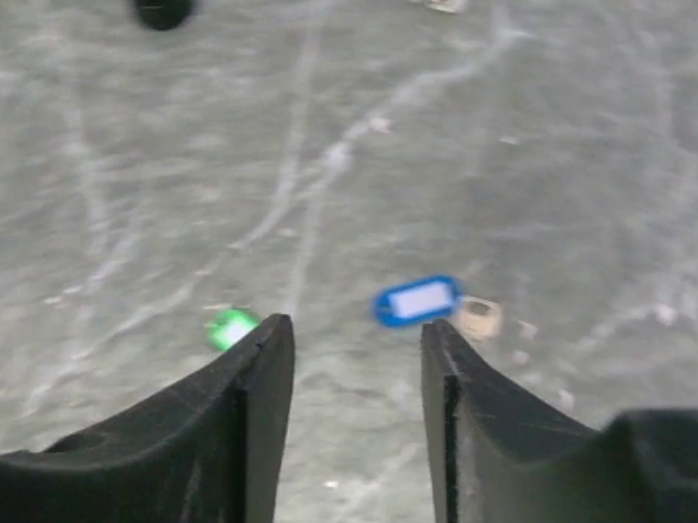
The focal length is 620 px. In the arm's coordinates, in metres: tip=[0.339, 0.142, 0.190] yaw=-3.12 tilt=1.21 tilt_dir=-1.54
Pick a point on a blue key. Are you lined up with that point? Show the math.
Blue key: at (417, 299)
Spot straight below the gripper: (376, 401)
Offset right in the picture ≈ 0.021 m
Offset up in the picture ≈ 0.054 m
Picture right, in the arm's axes = (cos(yaw), sin(yaw)) = (cos(-3.12), sin(-3.12)) = (-1.000, -0.022)
Picture up, in the arm's axes = (-sin(yaw), cos(yaw)) = (0.022, -1.000)
Move = offset right · picture right + offset up · picture up = 0.021 · (-1.000, -0.022) + 0.054 · (0.022, -1.000) = (-0.020, -0.054) m
Goal = tip + move = (0.339, 0.142) + (-0.020, -0.054) = (0.319, 0.088) m
Length of the move = √((-0.020)² + (-0.054)²) = 0.058 m
Lined up (within 0.02 m)? 0.058 ≥ 0.02, so no
